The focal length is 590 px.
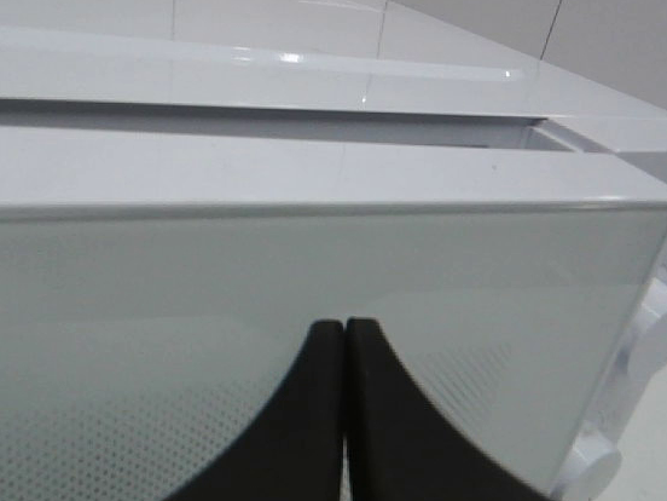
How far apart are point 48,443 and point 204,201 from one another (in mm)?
53

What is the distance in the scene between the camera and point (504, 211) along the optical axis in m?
0.127

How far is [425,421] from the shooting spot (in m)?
0.082

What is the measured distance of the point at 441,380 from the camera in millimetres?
145

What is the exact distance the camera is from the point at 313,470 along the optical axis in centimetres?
7.1

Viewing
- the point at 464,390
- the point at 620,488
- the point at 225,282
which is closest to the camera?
the point at 225,282

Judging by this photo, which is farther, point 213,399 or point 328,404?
point 213,399

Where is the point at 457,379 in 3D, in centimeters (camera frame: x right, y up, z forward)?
(3.0, -3.1, 14.8)

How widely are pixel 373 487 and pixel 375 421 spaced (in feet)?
0.050

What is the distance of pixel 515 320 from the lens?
146mm

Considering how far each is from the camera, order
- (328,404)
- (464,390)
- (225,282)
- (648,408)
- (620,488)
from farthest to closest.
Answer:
(648,408)
(620,488)
(464,390)
(225,282)
(328,404)

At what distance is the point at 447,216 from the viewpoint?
12.2 cm

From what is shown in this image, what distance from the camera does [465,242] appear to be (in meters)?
0.127

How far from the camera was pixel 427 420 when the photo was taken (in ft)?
0.271

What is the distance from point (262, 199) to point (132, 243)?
2.3 cm

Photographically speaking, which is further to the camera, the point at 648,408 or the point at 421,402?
the point at 648,408

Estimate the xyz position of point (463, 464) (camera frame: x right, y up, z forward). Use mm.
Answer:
(15, -25, 72)

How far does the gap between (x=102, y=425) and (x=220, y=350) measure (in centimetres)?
2.5

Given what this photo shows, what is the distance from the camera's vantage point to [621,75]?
61.2 cm

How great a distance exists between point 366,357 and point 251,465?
0.033m

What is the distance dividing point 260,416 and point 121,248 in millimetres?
38

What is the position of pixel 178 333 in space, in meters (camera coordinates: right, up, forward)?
(-0.028, -0.015, 0.112)

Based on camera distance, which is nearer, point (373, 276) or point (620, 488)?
point (373, 276)
